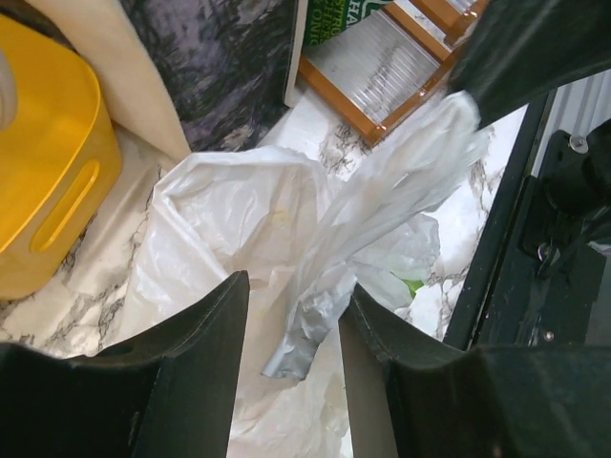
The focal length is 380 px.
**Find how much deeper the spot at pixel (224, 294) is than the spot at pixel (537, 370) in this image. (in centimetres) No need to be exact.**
8 cm farther.

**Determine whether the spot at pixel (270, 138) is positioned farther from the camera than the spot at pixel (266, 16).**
yes

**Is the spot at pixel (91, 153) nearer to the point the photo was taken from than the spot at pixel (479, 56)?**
no

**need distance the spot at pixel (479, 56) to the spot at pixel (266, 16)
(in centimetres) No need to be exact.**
My estimate is 26 cm.

